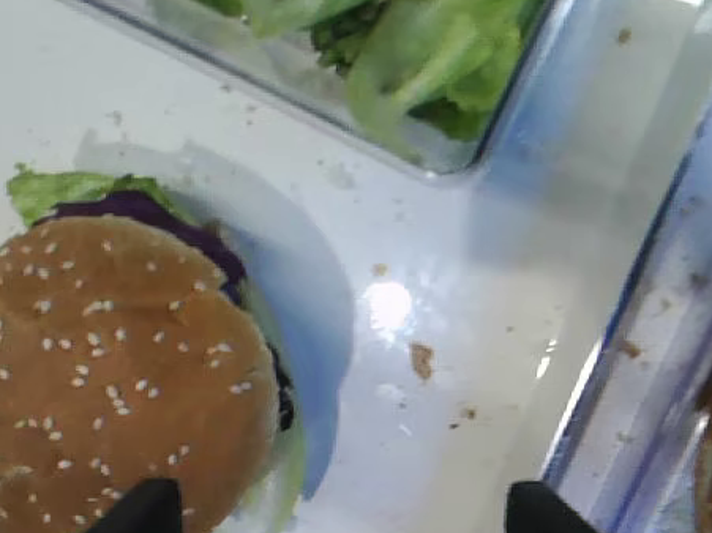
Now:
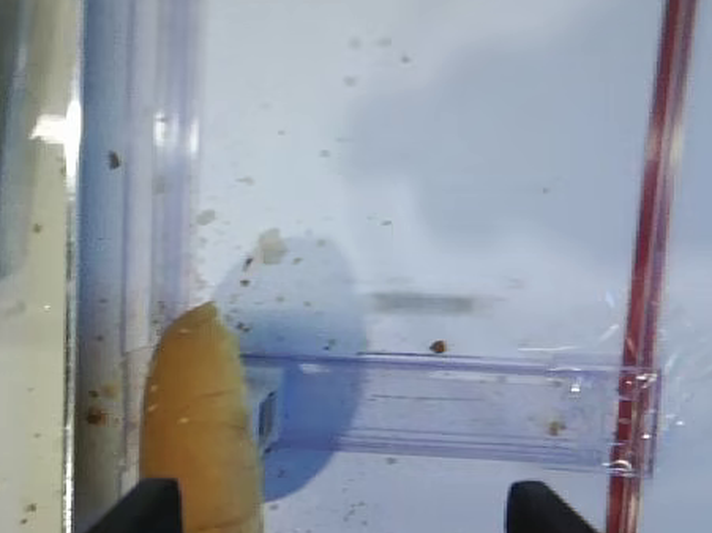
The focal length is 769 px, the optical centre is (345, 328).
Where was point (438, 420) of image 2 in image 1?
out of view
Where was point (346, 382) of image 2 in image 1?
out of view
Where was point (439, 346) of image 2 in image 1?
out of view
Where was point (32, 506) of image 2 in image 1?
[470, 413]
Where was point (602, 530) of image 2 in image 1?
out of view
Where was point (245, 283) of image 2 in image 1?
out of view
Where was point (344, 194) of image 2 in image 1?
out of view
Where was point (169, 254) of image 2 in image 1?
out of view
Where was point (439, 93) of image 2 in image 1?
out of view
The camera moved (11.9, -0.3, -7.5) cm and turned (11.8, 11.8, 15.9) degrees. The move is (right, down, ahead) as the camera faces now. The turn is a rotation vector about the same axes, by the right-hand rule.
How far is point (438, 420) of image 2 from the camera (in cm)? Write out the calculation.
Match in image 1: out of view, so can't triangulate
Depth: about 27.6 cm
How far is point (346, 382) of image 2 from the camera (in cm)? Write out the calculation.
Match in image 1: out of view, so can't triangulate
Depth: about 27.6 cm
